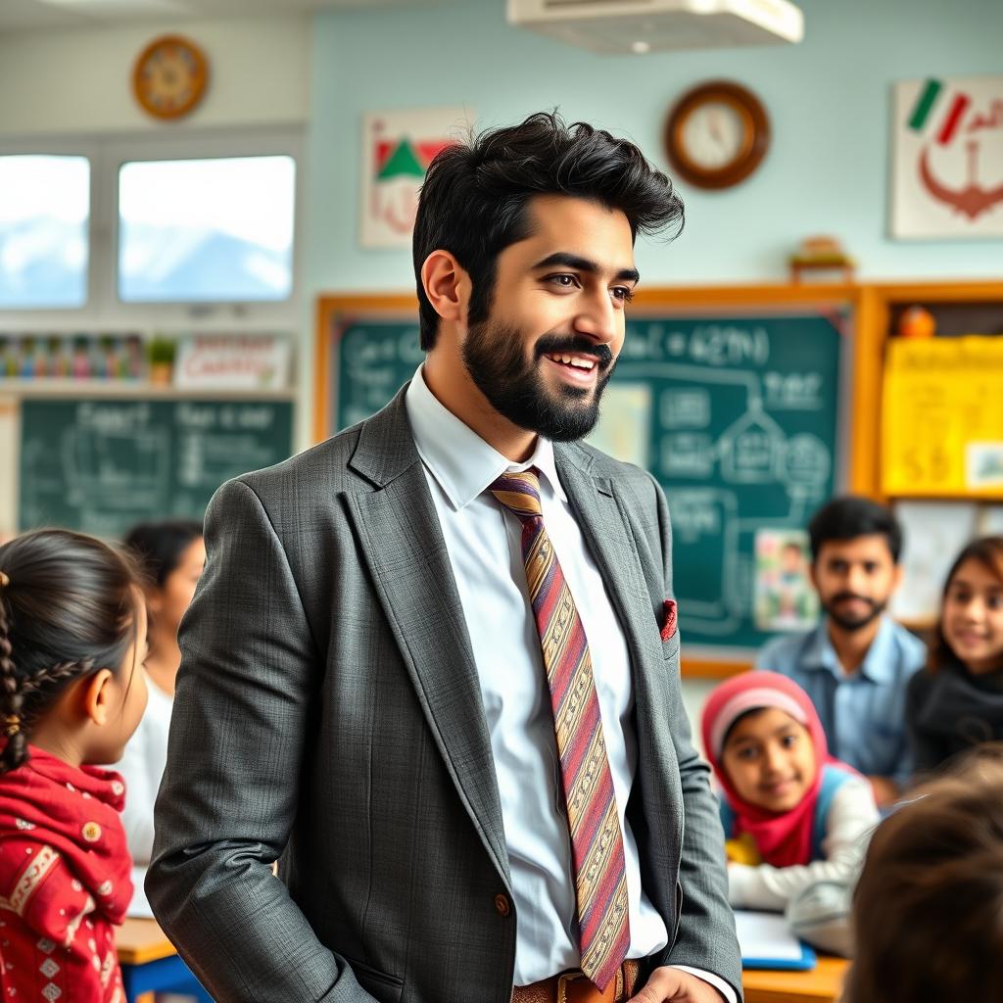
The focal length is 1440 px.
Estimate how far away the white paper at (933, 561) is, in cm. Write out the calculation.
Edge pixels: (932, 501), (932, 620)
Actual size ≈ 37.1 cm
Size in pixels = 620 - 501 = 119 px
Depth = focal length * actual size / size in pixels = 1440 * 37.1 / 119 = 448.9 cm
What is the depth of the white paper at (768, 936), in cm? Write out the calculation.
Edge pixels: (740, 953), (811, 953)
Actual size ≈ 12.0 cm
Size in pixels = 811 - 740 = 71 px
Depth = focal length * actual size / size in pixels = 1440 * 12.0 / 71 = 243.4 cm
